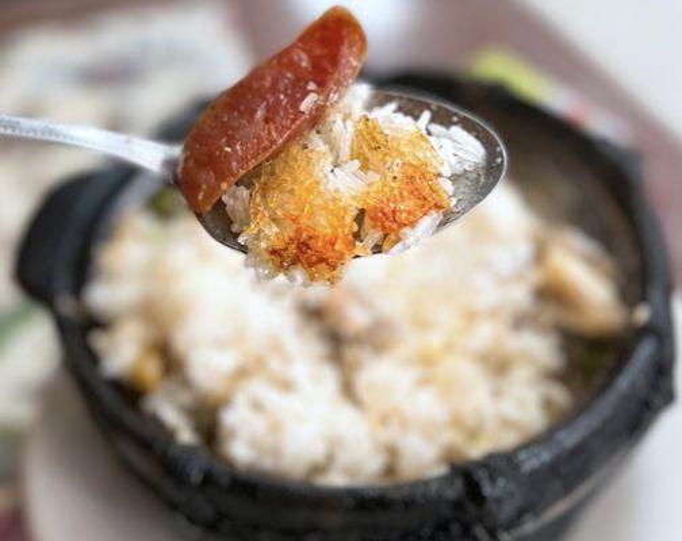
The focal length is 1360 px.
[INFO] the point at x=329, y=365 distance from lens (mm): 370
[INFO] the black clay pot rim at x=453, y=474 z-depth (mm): 316
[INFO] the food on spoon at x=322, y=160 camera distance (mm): 280
